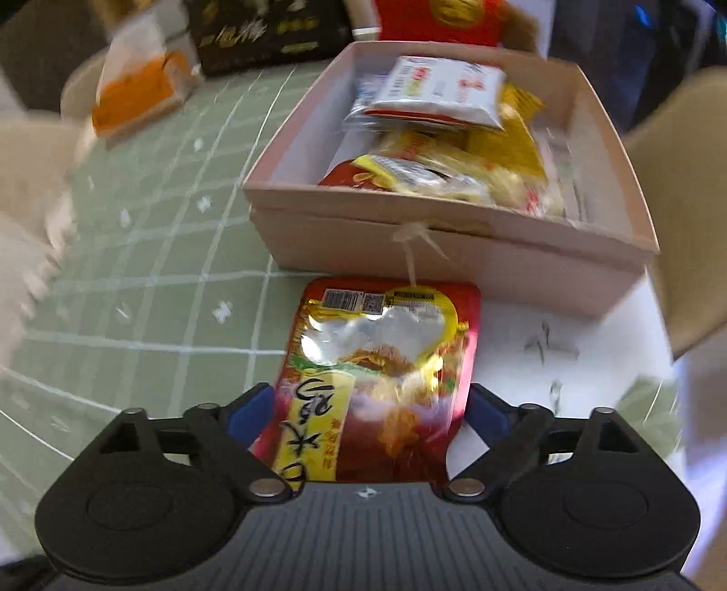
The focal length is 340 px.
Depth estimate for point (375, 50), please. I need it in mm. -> 225mm.
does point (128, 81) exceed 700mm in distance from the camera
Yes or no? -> No.
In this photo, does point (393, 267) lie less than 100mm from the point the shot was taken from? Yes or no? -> No.
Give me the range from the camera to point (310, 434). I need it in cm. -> 13.6cm.
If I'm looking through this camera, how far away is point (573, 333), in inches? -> 6.4in.
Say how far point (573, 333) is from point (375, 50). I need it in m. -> 0.263m.
